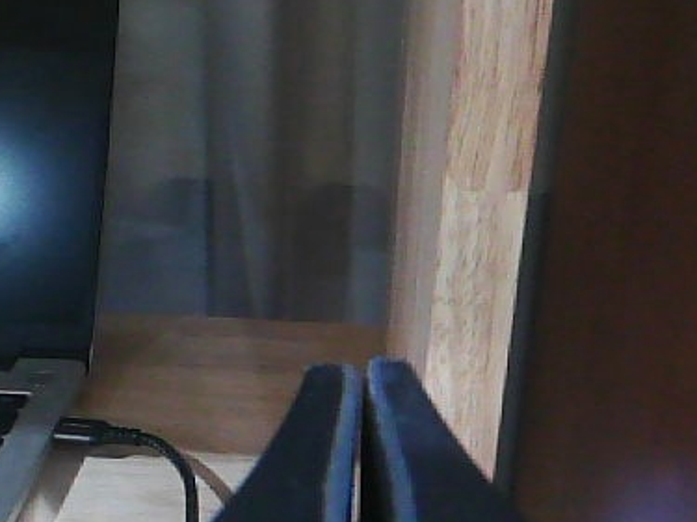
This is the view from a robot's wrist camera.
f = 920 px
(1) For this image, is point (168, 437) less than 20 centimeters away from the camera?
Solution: No.
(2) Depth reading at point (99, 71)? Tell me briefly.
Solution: I'd estimate 48.4 centimeters.
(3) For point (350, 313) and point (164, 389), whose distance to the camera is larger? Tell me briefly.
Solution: Point (350, 313) is more distant.
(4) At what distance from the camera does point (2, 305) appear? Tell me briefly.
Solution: About 47.8 centimeters.
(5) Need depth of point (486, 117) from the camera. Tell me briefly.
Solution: Approximately 21.2 centimeters.
